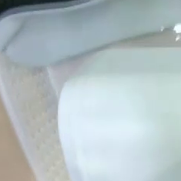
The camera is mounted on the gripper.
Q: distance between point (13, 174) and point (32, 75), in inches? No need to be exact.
Just about 6in.
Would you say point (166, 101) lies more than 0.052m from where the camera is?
Yes
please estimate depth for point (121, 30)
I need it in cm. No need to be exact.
Looks like 22cm.
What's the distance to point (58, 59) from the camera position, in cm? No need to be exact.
I'd estimate 25cm.
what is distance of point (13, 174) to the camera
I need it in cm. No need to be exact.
Point (13, 174) sits about 35cm away.
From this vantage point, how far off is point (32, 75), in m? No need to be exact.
I'd say 0.28m.
